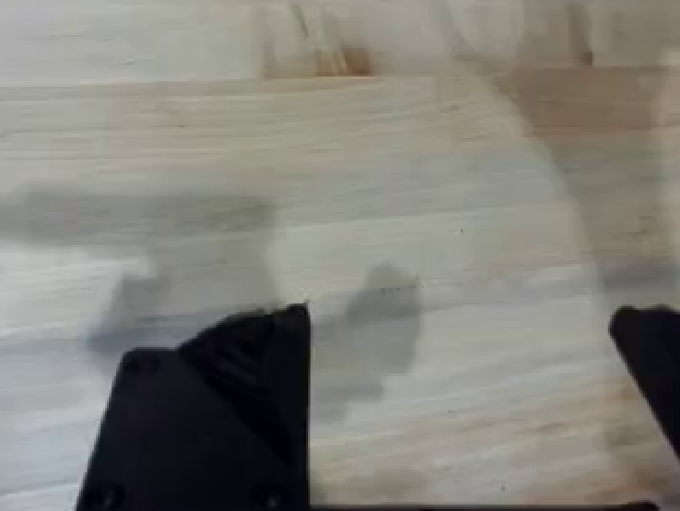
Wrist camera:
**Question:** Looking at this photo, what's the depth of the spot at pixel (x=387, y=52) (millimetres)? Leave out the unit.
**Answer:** 439

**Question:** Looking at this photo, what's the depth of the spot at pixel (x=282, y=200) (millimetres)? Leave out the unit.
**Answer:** 419

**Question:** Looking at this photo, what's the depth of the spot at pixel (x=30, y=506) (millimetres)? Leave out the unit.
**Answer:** 376

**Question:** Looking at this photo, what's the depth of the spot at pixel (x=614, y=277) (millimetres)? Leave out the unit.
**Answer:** 494

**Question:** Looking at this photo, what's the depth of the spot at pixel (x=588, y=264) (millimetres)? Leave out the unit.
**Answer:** 487

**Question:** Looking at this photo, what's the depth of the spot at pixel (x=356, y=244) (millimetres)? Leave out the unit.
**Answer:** 434

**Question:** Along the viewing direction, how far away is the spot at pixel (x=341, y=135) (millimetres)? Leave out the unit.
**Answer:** 430

